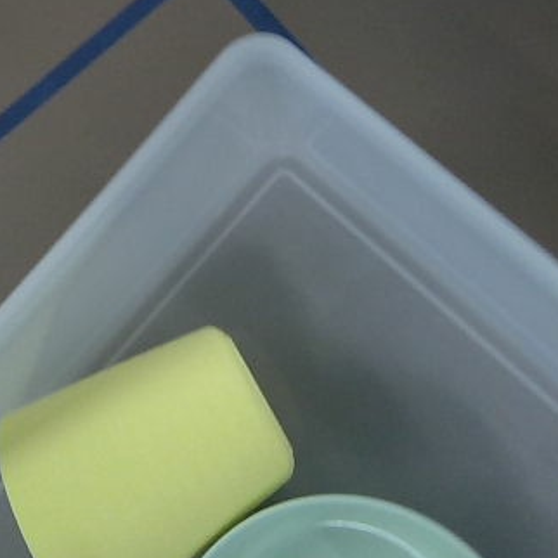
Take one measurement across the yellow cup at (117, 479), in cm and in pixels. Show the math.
Real span: about 8.6 cm
Edges: (20, 525), (268, 410)
Apparent span = sqrt((268 - 20)^2 + (525 - 410)^2) = 273 px
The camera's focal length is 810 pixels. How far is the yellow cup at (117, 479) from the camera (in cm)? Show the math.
Depth = focal length * real span / apparent span = 810 * 8.6 / 273 = 25.5 cm
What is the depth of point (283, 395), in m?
0.310
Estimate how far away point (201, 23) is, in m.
0.347
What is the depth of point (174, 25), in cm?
34.9
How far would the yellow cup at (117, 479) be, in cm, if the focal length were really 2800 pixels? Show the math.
Depth = focal length * real span / apparent span = 2800 * 8.6 / 273 = 88.2 cm
